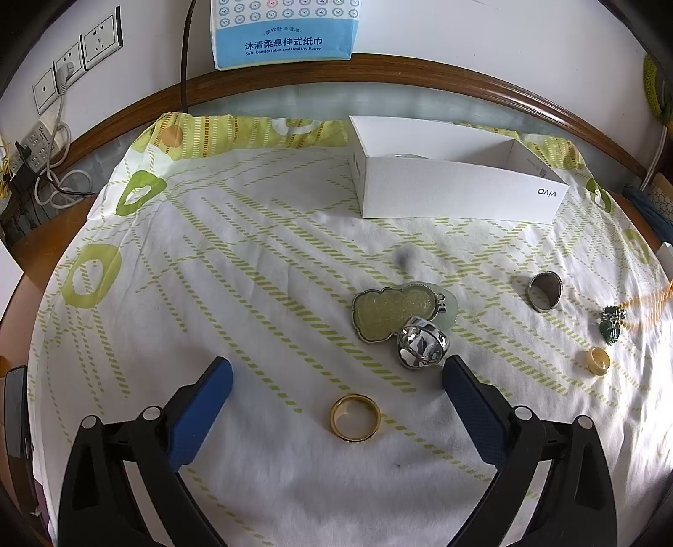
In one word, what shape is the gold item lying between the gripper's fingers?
Round
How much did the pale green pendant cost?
I can't tell from the photo how much the pendant cost.
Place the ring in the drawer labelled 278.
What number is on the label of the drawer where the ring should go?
The ring should go in the drawer labelled 278.
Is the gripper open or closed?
The gripper is open.
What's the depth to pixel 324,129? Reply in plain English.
Looking through the camera, pixel 324,129 is about 27.1 centimeters away.
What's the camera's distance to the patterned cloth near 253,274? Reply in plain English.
In this image, the depth of the patterned cloth near 253,274 is roughly 14.5 centimeters.
